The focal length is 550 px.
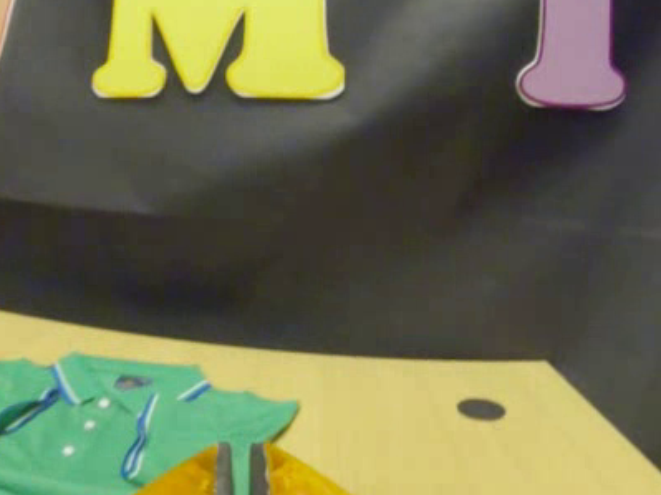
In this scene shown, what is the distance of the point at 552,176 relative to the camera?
601mm

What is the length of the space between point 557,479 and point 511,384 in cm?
19.6

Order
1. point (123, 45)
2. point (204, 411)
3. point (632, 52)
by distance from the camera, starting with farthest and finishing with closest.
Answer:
point (123, 45), point (632, 52), point (204, 411)

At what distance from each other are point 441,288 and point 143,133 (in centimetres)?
44.1

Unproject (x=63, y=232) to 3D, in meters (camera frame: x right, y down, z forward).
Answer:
(-0.369, -0.021, 0.673)

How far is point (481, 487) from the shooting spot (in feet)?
1.272

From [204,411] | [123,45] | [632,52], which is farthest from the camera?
[123,45]

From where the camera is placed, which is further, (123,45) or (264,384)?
(123,45)

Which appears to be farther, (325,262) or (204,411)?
(325,262)

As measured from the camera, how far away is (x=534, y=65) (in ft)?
1.827

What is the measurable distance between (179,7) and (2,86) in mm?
298

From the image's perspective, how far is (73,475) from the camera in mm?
340

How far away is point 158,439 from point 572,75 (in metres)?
0.615

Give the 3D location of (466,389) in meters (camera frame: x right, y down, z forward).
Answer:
(0.157, 0.182, 0.569)

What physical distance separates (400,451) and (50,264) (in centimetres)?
56.3

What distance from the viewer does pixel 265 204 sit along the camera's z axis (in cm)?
64.3

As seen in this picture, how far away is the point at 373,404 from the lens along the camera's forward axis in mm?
526

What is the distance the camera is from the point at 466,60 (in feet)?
1.854

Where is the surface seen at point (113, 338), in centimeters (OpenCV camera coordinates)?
(-27.2, 13.5, 62.7)

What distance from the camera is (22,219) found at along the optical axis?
66.9 centimetres

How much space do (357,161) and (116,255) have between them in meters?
0.353

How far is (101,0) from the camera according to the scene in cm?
60.9

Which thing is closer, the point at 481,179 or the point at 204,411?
the point at 204,411
